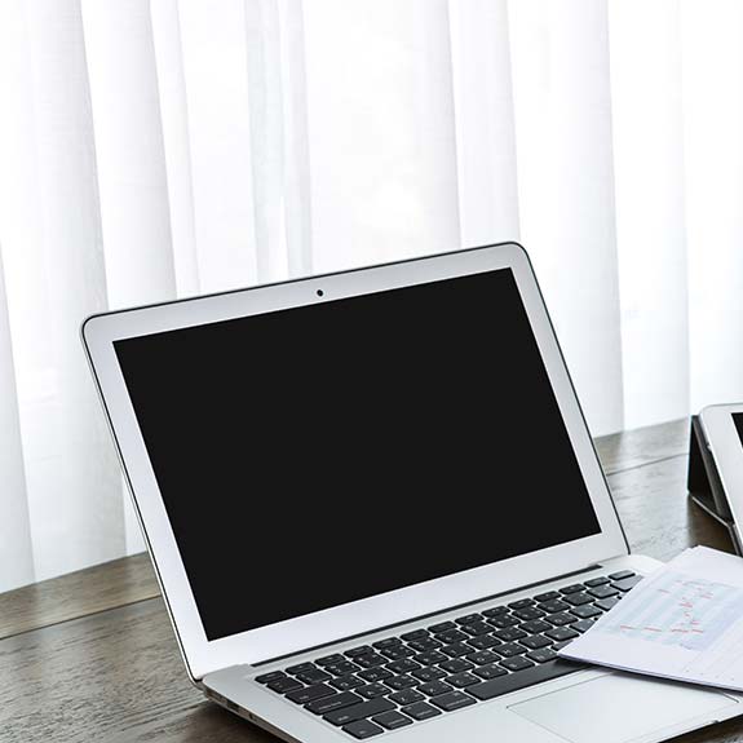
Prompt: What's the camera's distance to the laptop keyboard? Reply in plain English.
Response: I'd say 1.32 m.

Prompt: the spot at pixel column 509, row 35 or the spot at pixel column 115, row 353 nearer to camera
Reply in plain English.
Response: the spot at pixel column 115, row 353

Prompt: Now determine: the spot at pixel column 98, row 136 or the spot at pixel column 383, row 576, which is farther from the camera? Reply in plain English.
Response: I'd go with the spot at pixel column 98, row 136.

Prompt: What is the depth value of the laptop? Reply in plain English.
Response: Estimated at 1.39 m.

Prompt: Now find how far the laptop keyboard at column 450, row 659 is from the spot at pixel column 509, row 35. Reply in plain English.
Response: Approximately 0.69 m.

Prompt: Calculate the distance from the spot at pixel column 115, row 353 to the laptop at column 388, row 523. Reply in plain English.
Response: ~0.19 m

